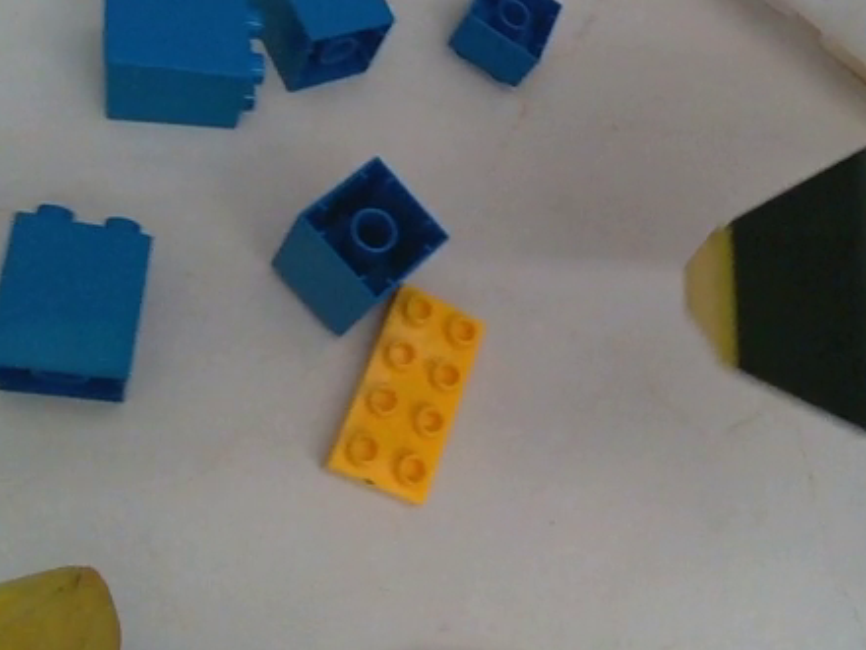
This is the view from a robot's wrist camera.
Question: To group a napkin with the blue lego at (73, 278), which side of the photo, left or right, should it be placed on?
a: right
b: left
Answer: b

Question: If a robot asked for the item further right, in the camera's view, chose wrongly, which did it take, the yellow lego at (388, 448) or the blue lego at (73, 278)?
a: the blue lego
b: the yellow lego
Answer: a

